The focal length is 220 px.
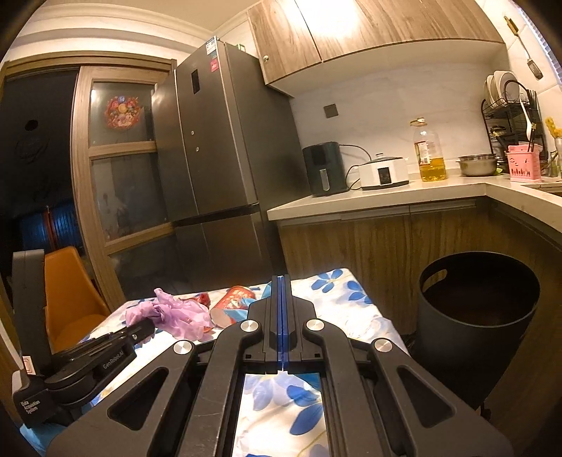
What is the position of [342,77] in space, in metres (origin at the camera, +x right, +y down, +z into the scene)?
(0.407, -0.973, 1.097)

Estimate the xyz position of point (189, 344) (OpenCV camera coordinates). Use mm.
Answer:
(-34, 43, 68)

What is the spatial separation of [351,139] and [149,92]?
1547mm

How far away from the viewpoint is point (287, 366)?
6.9 centimetres

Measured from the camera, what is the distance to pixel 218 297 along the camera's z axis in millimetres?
551

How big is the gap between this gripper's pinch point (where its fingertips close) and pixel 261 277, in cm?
92.7

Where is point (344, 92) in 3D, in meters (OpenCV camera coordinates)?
(0.430, -0.912, 1.183)

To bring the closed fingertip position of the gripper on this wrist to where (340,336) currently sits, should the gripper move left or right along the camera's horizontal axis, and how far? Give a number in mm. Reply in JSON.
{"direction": "right", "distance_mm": 22}

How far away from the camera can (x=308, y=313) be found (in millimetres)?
93

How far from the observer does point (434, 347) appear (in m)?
0.201

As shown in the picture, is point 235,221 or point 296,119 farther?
point 296,119

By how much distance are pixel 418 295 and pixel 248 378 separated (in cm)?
26.7

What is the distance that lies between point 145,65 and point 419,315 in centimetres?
207.1

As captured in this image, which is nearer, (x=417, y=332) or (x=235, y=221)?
(x=417, y=332)

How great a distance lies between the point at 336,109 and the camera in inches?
49.29

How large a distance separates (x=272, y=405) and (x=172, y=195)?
130.3 centimetres

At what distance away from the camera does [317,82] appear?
115.0 cm

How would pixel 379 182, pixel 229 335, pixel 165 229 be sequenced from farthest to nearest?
pixel 165 229 → pixel 379 182 → pixel 229 335

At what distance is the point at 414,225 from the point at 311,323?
830 millimetres

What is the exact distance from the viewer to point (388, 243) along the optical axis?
0.803 m

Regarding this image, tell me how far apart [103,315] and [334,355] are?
142.2 cm

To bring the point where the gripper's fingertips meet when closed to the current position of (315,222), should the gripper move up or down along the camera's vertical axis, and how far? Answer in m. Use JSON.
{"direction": "up", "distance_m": 0.071}

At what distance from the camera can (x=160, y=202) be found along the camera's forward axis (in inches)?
53.83

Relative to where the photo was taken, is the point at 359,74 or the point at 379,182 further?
the point at 359,74

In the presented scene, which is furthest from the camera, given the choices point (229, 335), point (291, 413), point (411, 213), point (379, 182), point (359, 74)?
point (359, 74)

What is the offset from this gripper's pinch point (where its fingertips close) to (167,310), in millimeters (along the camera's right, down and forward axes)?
(-118, 47, 65)

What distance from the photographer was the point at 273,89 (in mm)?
1189
